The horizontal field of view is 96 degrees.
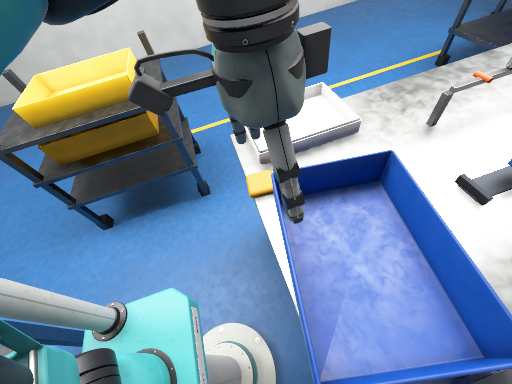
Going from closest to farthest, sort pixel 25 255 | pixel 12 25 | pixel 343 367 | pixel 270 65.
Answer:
pixel 12 25, pixel 270 65, pixel 343 367, pixel 25 255

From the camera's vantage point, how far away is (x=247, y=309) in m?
1.39

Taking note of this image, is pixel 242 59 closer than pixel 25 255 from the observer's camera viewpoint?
Yes

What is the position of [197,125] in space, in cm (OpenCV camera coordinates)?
(-65.8, -74.9, 257.6)

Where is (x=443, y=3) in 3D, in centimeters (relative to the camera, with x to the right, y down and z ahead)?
(284.4, -286.0, 347.2)

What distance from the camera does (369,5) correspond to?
385.6 centimetres

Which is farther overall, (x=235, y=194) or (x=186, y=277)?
(x=235, y=194)

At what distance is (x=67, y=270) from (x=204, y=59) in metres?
3.31

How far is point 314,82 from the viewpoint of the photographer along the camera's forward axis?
107.55 inches

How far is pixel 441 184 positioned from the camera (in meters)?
0.72

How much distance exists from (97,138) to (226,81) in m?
1.60

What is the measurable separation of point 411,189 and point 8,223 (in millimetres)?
3109

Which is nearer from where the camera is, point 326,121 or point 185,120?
point 326,121

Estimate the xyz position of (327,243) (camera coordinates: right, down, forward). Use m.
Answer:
(0.206, 0.149, 0.660)

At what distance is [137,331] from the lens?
0.56 m

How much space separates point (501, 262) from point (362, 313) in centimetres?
37.8

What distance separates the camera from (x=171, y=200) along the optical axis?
198.4 centimetres

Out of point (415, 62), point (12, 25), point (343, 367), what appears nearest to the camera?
point (12, 25)

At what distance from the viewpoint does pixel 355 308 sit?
1.820ft

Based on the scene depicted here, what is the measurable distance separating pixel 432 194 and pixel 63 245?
246.0cm

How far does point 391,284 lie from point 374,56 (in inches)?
126.63

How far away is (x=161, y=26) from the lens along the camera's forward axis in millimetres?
3527

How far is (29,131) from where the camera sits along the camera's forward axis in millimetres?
1263
